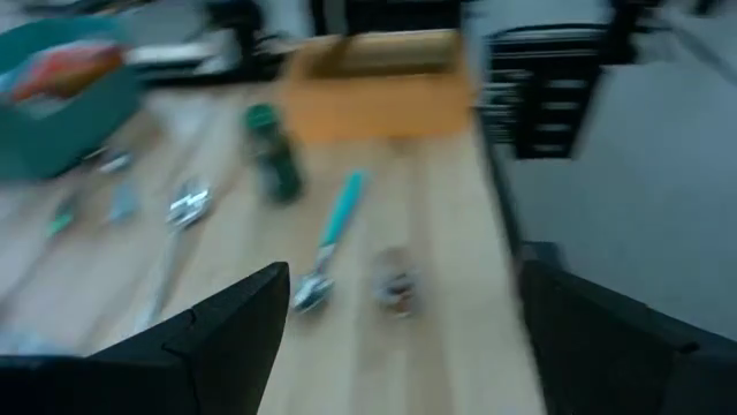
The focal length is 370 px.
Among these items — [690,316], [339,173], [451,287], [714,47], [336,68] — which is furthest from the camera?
[714,47]

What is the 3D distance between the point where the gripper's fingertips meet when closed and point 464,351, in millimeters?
217

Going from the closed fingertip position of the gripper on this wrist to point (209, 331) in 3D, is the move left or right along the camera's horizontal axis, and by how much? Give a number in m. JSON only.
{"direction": "left", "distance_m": 0.039}

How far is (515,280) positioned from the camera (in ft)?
1.099

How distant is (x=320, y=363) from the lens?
0.297 m

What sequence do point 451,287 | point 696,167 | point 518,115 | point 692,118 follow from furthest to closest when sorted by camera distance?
point 692,118, point 696,167, point 518,115, point 451,287

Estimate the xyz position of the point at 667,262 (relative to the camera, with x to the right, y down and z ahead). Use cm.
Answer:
(101.4, 17.7, 126.6)

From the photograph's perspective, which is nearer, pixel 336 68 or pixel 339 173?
pixel 339 173

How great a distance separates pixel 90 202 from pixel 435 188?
1.385 feet

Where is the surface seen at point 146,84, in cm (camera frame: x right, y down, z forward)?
(-40.2, -22.5, 66.1)

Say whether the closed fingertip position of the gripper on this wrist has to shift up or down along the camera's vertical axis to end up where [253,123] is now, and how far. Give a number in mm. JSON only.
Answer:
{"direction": "up", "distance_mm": 102}

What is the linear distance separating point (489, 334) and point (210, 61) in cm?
64.4

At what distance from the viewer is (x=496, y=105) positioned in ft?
2.098

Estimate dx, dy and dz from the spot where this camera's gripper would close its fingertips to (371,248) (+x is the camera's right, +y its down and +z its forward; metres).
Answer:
(-0.011, 0.019, 0.264)

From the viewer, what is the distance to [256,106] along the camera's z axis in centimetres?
37.4

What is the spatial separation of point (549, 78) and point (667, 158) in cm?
143.6

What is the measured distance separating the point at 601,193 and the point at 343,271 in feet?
4.941

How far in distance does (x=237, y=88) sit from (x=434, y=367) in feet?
1.810

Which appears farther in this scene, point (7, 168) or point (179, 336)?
point (7, 168)

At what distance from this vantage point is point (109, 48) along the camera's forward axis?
530mm

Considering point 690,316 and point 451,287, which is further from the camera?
point 690,316

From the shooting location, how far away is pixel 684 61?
216.9cm

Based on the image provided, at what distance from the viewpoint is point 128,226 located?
42.3 centimetres

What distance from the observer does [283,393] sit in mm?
283

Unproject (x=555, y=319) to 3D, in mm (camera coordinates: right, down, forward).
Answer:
(44, 26, 89)

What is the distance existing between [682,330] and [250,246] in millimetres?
371

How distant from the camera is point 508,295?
1.070 feet
